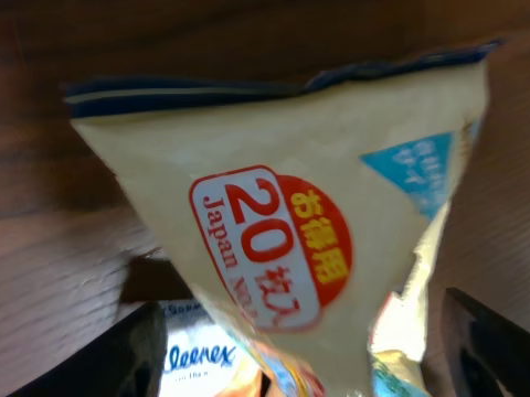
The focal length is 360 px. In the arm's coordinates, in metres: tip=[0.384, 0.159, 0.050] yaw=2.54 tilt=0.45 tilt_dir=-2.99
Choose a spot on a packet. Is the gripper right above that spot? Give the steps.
Packet: at (287, 180)
Spot straight below the gripper: (291, 328)
Gap right in the picture ~ -0.003 m
Gap up in the picture ~ 0.039 m
Picture right, in the arm's axes = (cos(yaw), sin(yaw)) = (cos(2.54), sin(2.54)) = (-0.824, 0.566)
Picture up, in the arm's axes = (-sin(yaw), cos(yaw)) = (-0.566, -0.824)
Move = gap right * picture right + gap up * picture up = -0.003 * (-0.824, 0.566) + 0.039 * (-0.566, -0.824) = (-0.020, -0.034) m
Goal = tip + move = (0.384, 0.159) + (-0.020, -0.034) = (0.364, 0.125) m
Distance to move = sqrt((-0.020)**2 + (-0.034)**2) = 0.039 m
Lined up (within 0.02 m)? 0.039 >= 0.02, so no
